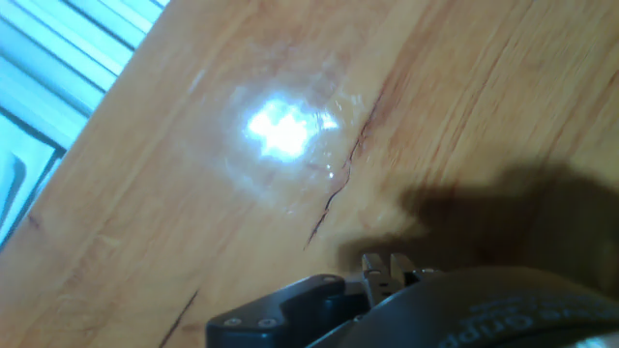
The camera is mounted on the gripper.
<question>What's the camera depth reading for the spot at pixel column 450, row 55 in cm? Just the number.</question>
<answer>38.2</answer>
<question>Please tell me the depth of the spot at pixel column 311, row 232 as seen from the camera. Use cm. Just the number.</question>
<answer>39.0</answer>
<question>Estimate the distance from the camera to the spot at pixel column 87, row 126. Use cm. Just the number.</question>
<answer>39.5</answer>
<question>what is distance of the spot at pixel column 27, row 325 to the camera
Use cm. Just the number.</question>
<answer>40.1</answer>
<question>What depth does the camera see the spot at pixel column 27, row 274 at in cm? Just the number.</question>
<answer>40.0</answer>
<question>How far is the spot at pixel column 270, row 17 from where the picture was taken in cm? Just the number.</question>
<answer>38.7</answer>
